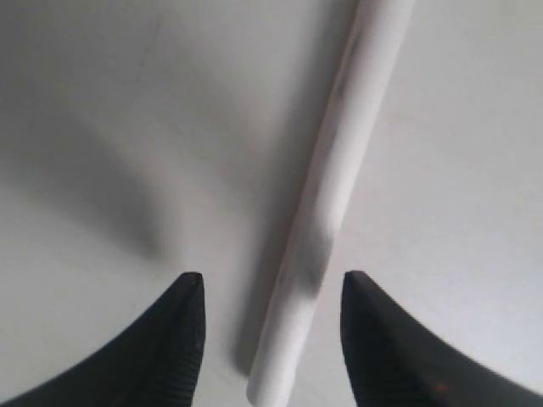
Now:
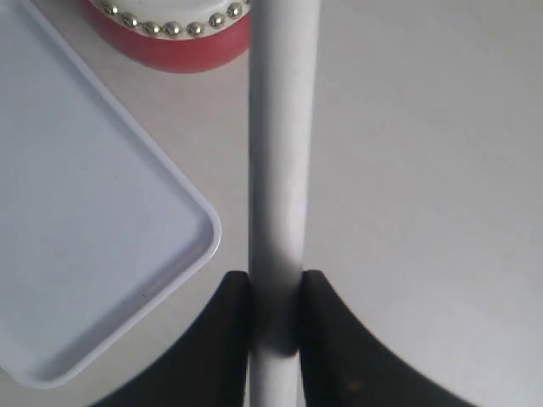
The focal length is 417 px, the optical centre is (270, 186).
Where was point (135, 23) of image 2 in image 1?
out of view
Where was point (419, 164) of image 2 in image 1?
[495, 208]
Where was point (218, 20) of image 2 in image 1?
out of view
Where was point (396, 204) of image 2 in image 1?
[418, 297]
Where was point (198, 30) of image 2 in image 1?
out of view
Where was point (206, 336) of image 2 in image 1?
on the gripper
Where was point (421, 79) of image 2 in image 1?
out of view
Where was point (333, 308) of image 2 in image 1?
on the gripper
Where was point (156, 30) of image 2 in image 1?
out of view
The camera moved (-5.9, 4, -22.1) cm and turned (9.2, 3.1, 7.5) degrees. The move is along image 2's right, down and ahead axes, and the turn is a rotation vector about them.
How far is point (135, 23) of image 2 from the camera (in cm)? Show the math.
Match in image 1: out of view, so can't triangulate
Depth by eye: about 23.8 cm
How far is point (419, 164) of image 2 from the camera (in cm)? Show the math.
Match in image 1: (495, 208)
Lens distortion: small
Corrected for the turn = (495, 208) rotated by (-9.2, -3.1, -7.5) degrees = (475, 246)
Disparity in y = 246 - 164 = 82 px
Pixels from centre = 246 - 186 = 60 px
Depth = (focal length * move down - pixels from centre * move ahead) / disparity = (417 * 4 - 60 * (-22.1)) / 82 = (1668 - (-1326)) / 82 = 2994 / 82 = 36.5 cm
